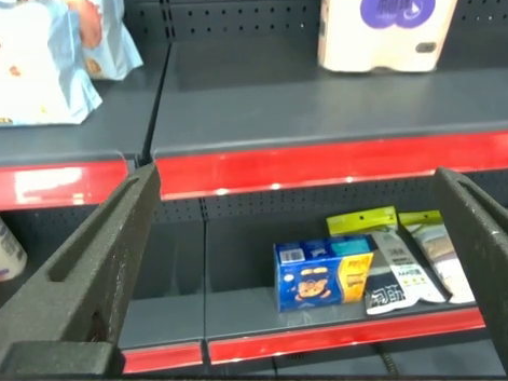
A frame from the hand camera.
[request] Would rotating the camera to the right push the similar white pack further from the centre of view?
[reply] No
[request] Would it be wrong to say the similar white pack is in the left half of the picture?
[reply] Yes
